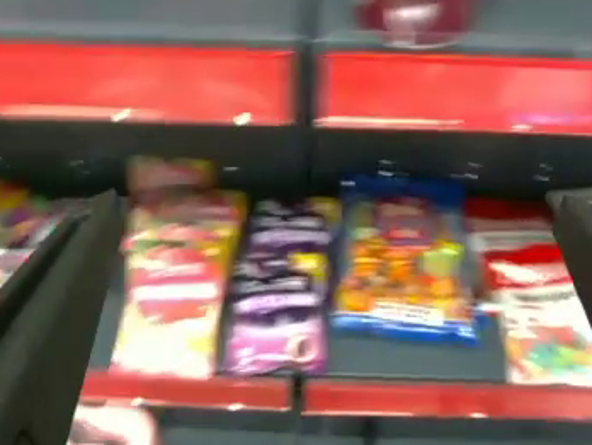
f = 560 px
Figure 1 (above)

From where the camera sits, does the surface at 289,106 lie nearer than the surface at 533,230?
yes
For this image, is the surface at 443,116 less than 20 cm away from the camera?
no
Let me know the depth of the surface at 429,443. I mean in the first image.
93.4 cm or so.
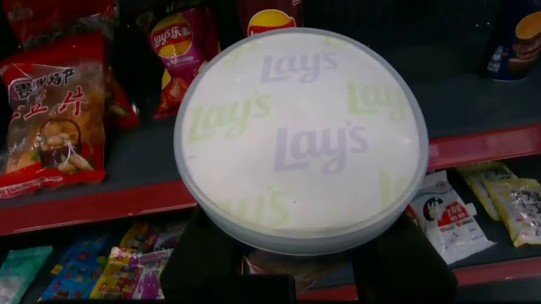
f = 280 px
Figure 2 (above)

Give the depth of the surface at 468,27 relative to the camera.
Somewhere near 54.6 cm.
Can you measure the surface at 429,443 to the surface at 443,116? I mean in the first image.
It comes to 78.6 cm.
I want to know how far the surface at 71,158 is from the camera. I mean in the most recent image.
It's 38.8 cm away.
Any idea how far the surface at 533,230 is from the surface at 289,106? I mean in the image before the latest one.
The distance is about 51.7 cm.
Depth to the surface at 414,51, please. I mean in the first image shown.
It's 28.8 cm away.
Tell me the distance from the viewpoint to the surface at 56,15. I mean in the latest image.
The camera is 49.2 cm from the surface at 56,15.
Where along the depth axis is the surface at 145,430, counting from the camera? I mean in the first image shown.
36.3 cm or so.
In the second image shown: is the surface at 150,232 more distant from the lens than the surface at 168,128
yes
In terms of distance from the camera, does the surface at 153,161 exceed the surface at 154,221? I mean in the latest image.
no
